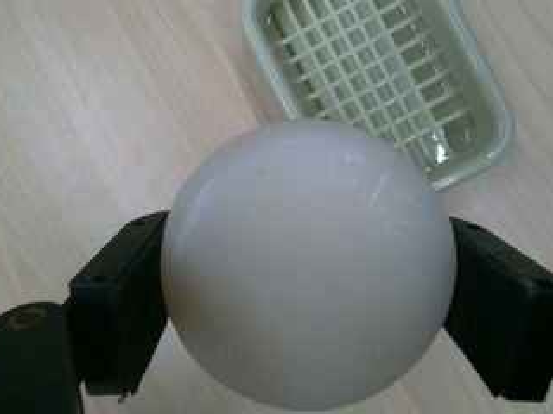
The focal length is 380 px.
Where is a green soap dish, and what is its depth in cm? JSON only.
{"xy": [381, 81], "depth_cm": 18.1}
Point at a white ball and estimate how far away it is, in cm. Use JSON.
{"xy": [306, 263], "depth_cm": 7.4}
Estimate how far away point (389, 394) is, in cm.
19.7
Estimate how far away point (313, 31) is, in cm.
18.0
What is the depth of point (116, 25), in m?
0.198
